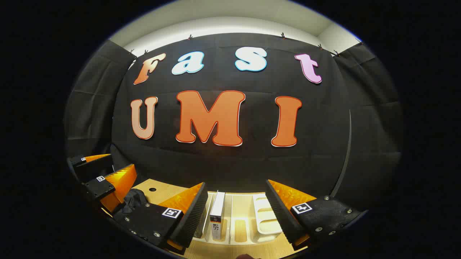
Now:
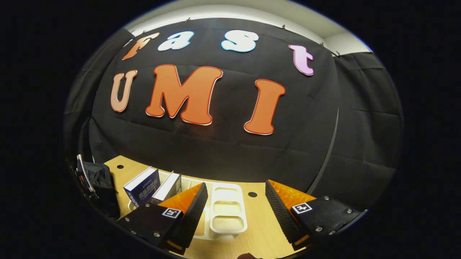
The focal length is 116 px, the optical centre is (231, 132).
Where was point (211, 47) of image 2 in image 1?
[226, 68]
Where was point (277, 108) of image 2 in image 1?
[297, 121]
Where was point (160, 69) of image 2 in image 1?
[183, 95]
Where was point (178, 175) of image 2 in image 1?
[224, 193]
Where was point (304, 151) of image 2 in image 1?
[326, 154]
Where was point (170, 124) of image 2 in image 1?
[201, 147]
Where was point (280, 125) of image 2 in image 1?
[301, 135]
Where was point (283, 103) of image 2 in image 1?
[302, 115]
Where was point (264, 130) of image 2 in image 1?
[289, 142]
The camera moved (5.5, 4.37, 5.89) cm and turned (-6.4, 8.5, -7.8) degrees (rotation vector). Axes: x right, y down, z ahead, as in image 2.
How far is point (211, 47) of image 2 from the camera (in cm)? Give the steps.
In image 1: (226, 68)
Lens distortion: too large to triangulate
Depth ≈ 41.4 cm
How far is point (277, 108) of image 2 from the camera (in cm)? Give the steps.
In image 1: (297, 121)
Lens distortion: too large to triangulate
Depth ≈ 52.7 cm
